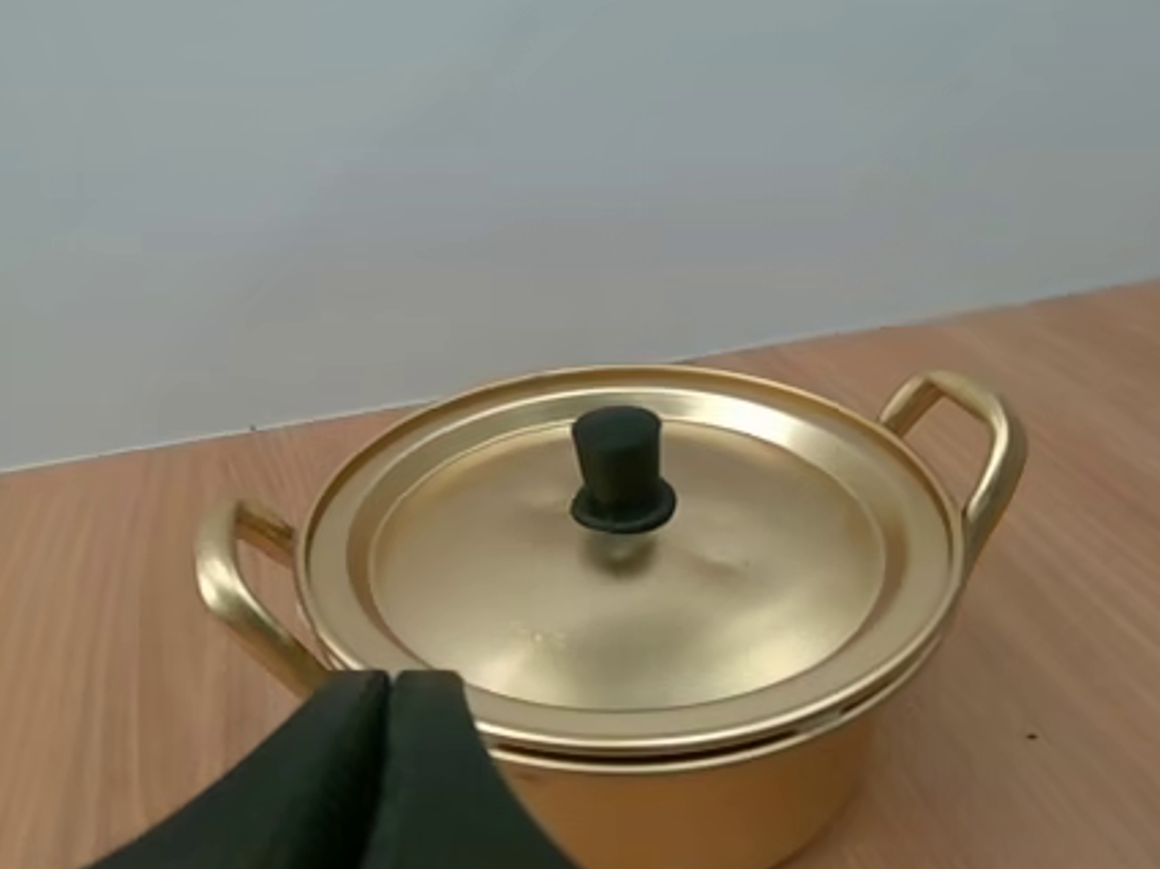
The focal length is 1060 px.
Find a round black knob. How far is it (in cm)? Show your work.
Location: (627, 499)
Edge pixels: (623, 407), (623, 532)
Apparent size = 532 − 407 = 125 px
True size ≈ 3.2 cm
Depth = focal length × true size ÷ apparent size = 1060 × 3.2 ÷ 125 = 27.1 cm
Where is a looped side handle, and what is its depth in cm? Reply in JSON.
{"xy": [238, 521], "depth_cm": 27.0}
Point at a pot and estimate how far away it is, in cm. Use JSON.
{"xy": [682, 573], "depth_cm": 25.5}
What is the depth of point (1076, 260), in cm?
54.7
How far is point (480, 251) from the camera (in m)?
0.477
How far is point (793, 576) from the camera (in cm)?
25.5
